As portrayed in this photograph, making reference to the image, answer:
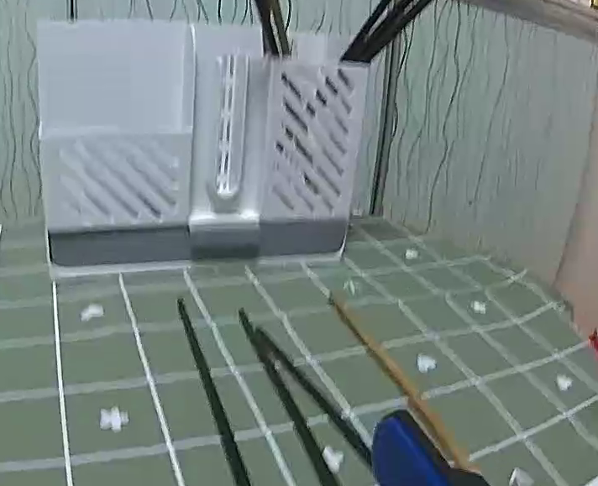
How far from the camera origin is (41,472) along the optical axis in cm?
19.2

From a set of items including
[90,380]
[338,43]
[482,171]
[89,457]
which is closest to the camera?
[89,457]

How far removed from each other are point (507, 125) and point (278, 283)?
0.592 m

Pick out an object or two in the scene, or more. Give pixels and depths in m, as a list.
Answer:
- white slotted utensil holder (201,152): 0.358 m

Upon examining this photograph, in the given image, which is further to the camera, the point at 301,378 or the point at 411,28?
the point at 411,28

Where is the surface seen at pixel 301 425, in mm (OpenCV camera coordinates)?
(4, 91, 251)

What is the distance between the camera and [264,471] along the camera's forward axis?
0.222 meters

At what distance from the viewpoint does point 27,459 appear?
0.196 meters

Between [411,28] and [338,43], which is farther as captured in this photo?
[411,28]

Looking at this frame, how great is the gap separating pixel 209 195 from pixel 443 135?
518mm

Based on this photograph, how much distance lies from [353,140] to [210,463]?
26.6 centimetres

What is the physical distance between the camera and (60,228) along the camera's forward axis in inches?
12.94

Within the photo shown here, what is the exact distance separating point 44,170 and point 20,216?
18.48 inches

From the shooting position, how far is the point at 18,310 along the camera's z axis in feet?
0.992

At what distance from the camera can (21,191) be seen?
0.687 m

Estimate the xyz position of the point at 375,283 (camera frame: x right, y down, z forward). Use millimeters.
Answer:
(63, 32, 418)

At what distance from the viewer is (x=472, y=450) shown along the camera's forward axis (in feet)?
0.838

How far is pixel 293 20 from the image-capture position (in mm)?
679
